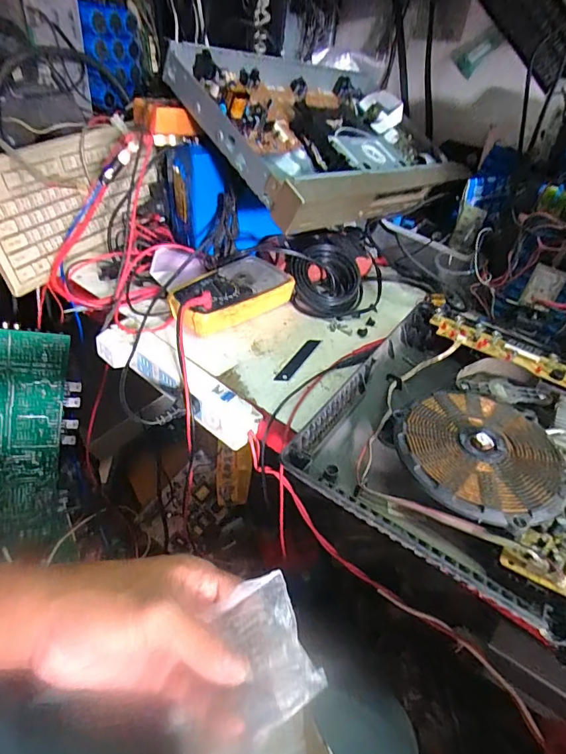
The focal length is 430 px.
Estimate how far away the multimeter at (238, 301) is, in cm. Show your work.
Endpoints: (173, 318), (283, 271)
Actual span ≈ 15.9 cm
Apparent span = √((283 − 173)² + (318 − 271)²) = 120 px
Distance = focal length × actual span / apparent span = 430 × 15.9 / 120 = 57.0 cm
